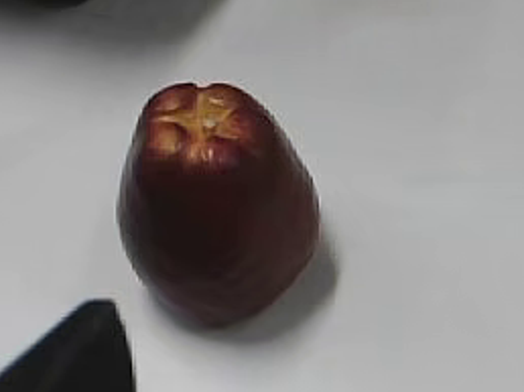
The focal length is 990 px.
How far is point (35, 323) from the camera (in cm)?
37.0
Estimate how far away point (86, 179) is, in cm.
41.2
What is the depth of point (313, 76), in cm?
45.0
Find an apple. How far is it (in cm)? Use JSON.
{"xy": [216, 206], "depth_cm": 32.6}
